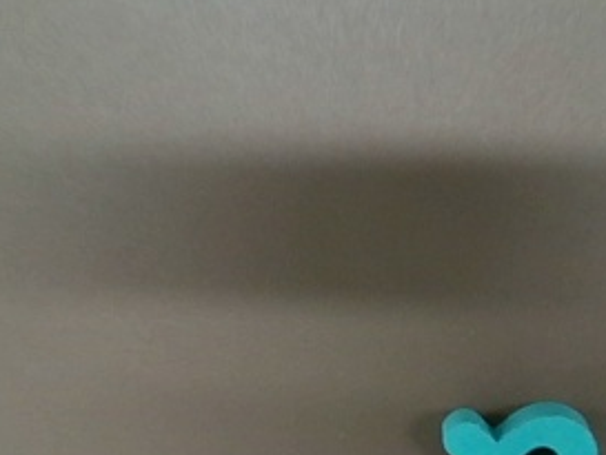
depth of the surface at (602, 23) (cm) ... 17.1
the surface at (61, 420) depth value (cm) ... 19.4
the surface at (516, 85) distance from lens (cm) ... 17.4
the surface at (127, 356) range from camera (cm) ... 19.0
